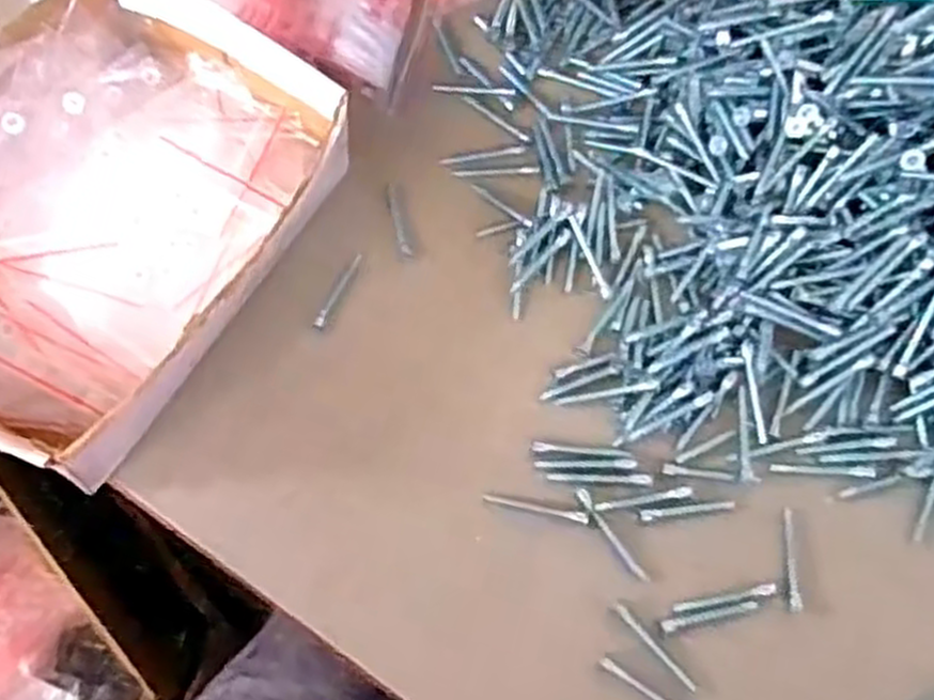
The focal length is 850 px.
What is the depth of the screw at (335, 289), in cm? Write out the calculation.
Edge pixels: (360, 255), (316, 331)
Actual span ≈ 4.5 cm
Span in the image = √((360 − 316)² + (331 − 255)²) = 88 px
Distance from the camera = focal length × actual span / span in the image = 850 × 4.5 / 88 = 43.5 cm
